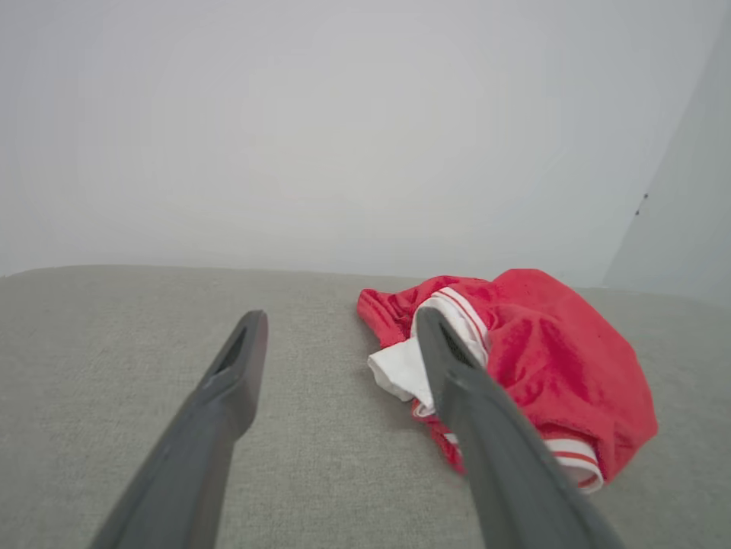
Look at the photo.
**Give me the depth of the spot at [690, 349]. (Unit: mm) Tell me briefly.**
Close to 432mm.

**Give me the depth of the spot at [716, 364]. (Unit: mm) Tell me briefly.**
Close to 413mm.

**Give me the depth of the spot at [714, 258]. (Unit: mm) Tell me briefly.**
Close to 719mm.

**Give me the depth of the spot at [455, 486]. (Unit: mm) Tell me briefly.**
Close to 244mm.

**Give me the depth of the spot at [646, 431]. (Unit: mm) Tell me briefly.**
Close to 246mm.

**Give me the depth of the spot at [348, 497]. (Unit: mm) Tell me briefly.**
Close to 226mm.

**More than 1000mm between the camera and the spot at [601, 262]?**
nope

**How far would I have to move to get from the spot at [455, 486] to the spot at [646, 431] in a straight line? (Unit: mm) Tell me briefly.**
Around 128mm, point to point.

